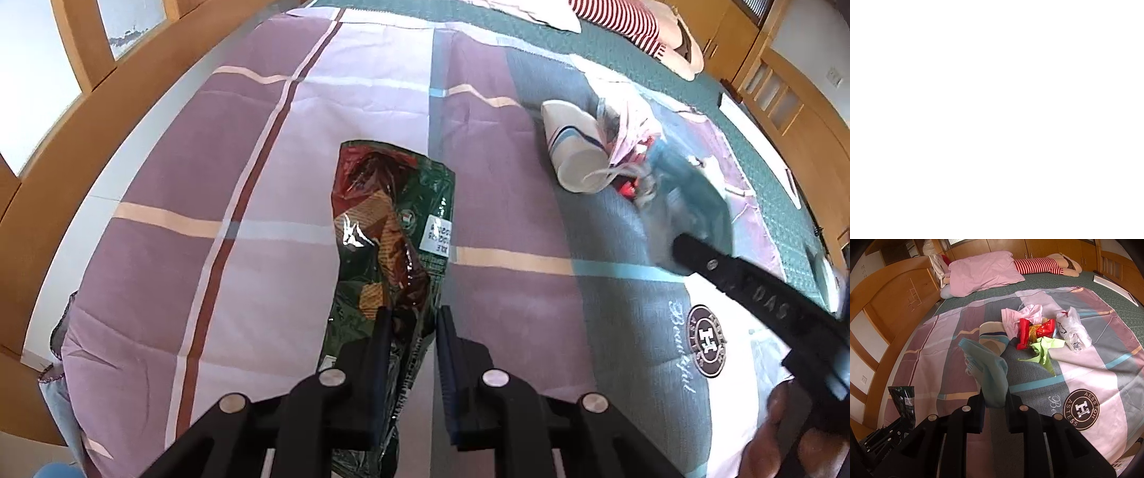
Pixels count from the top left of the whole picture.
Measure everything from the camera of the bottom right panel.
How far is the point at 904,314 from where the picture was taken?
406mm

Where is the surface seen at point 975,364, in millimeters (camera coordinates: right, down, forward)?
(-24, 8, 132)

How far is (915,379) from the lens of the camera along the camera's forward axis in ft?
0.95

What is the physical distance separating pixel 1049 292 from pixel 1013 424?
540 millimetres

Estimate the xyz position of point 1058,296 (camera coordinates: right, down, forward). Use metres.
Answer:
(0.267, -0.261, 0.374)

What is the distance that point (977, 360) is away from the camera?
124mm

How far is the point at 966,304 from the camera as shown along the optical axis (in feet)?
1.73

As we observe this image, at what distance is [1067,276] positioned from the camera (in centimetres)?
57.1

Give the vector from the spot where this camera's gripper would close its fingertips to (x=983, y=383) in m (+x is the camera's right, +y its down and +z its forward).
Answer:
(-0.012, -0.013, -0.023)

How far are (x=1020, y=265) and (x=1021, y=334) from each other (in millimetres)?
781

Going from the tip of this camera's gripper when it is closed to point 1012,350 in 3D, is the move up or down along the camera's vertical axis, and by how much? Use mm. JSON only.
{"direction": "up", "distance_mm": 55}

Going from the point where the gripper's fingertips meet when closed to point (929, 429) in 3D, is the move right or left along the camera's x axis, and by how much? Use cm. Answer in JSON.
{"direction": "left", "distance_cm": 4.1}

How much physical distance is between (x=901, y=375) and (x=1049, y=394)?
1.530 feet

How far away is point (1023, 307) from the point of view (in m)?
0.37

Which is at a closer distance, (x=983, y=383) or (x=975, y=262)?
(x=983, y=383)

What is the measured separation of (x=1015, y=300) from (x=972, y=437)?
18.46 inches

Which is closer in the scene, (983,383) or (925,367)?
(983,383)

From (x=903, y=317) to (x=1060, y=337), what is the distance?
665 mm

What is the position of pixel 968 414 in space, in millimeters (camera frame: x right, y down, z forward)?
(-19, 39, 71)

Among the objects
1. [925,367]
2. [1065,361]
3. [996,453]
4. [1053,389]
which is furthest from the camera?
[925,367]

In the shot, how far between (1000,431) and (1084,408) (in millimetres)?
159

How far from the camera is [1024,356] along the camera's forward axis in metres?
0.24

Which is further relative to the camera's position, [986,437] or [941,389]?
[941,389]

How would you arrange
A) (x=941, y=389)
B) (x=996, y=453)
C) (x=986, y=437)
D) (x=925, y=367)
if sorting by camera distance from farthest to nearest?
(x=925, y=367) > (x=941, y=389) > (x=986, y=437) > (x=996, y=453)

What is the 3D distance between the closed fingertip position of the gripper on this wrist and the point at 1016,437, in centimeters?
10.3

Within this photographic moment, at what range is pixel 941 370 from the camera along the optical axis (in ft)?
0.93

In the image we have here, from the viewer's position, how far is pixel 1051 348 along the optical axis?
0.24 m
